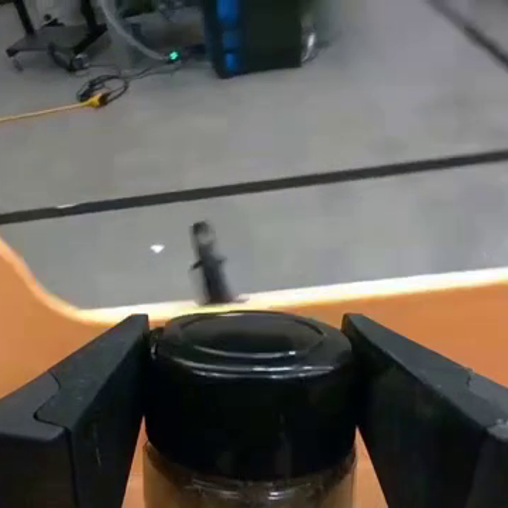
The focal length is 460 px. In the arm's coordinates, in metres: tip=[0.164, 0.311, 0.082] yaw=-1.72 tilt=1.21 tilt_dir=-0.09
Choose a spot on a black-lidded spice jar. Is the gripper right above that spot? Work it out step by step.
Black-lidded spice jar: at (244, 402)
Where the gripper would land: (250, 338)
Error right in the picture ≈ -0.002 m
Error up in the picture ≈ -0.025 m
Picture right, in the arm's axes = (cos(yaw), sin(yaw)) = (cos(-1.72), sin(-1.72)) = (-0.149, -0.989)
Picture up, in the arm's axes = (-sin(yaw), cos(yaw)) = (0.989, -0.149)
Move = error right × picture right + error up × picture up = -0.002 × (-0.149, -0.989) + (-0.025) × (0.989, -0.149) = (-0.024, 0.006) m
Goal = tip + move = (0.164, 0.311) + (-0.024, 0.006) = (0.140, 0.317) m
Length of the move = √((-0.024)² + 0.006²) = 0.025 m
Lined up (within 0.02 m)? 0.025 ≥ 0.02, so no
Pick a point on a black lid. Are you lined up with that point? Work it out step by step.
Black lid: at (164, 384)
Where the gripper would land: (250, 338)
Error right in the picture ≈ -0.017 m
Error up in the picture ≈ -0.019 m
Picture right, in the arm's axes = (cos(yaw), sin(yaw)) = (cos(-1.72), sin(-1.72)) = (-0.149, -0.989)
Picture up, in the arm's axes = (-sin(yaw), cos(yaw)) = (0.989, -0.149)
Move = error right × picture right + error up × picture up = -0.017 × (-0.149, -0.989) + (-0.019) × (0.989, -0.149) = (-0.016, 0.020) m
Goal = tip + move = (0.164, 0.311) + (-0.016, 0.020) = (0.148, 0.331) m
Length of the move = √((-0.016)² + 0.020²) = 0.026 m
Lined up (within 0.02 m)? 0.026 ≥ 0.02, so no
